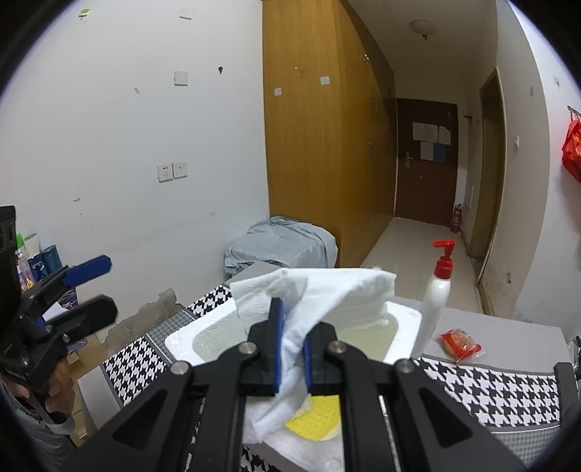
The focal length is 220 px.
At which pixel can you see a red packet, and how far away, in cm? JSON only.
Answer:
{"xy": [459, 345], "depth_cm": 27.2}

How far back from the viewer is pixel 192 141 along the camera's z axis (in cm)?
102.0

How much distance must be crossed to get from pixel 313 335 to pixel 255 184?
59.97 inches

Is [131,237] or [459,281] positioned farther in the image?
[459,281]

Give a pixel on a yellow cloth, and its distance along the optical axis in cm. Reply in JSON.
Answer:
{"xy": [316, 418], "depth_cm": 21.4}

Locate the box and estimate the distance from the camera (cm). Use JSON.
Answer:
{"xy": [182, 343], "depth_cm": 16.2}

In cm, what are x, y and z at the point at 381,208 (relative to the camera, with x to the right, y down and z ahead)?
(106.9, -46.4, 247.0)

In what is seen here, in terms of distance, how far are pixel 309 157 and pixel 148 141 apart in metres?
0.966

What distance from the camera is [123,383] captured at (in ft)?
0.797

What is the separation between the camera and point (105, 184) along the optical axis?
2.270 feet

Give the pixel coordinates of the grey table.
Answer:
(508, 334)

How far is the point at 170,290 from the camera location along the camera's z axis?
43.14 inches

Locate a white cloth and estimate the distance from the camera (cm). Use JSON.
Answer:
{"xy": [327, 294], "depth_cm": 10.2}

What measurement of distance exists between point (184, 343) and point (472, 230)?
3020mm

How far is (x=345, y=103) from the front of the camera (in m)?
1.154

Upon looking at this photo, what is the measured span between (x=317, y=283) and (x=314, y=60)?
60.37 inches

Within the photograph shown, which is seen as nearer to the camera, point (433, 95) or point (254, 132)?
point (254, 132)

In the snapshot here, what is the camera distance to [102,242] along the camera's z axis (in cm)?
73.3

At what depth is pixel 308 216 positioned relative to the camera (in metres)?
1.533

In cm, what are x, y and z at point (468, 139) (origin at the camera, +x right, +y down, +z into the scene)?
(269.6, -163.6, 226.4)

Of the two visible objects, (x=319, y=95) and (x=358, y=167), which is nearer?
(x=319, y=95)

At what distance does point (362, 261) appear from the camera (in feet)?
6.986
